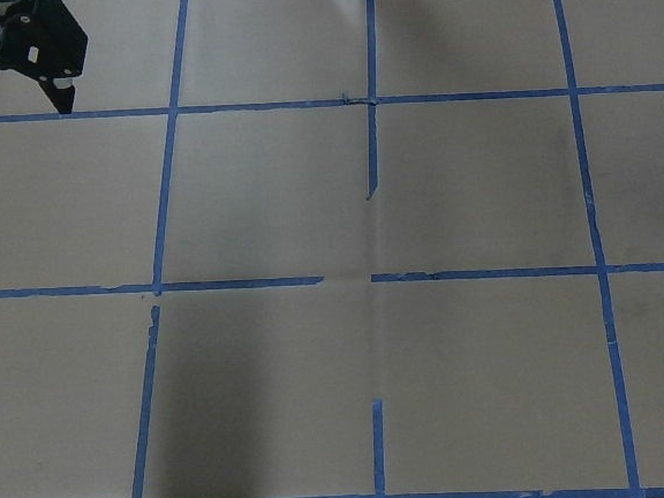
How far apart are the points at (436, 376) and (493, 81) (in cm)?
38.6
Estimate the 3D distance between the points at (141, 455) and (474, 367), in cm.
35.2
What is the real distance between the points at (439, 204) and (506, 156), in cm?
10.3
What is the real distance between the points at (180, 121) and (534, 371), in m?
0.518
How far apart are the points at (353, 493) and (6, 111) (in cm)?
64.3
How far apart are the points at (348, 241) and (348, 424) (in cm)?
21.0
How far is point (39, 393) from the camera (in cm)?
85.3
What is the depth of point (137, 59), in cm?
103.4
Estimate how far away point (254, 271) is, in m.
0.897
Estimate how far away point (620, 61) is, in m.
0.986
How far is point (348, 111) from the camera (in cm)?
98.2
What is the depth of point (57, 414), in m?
0.838
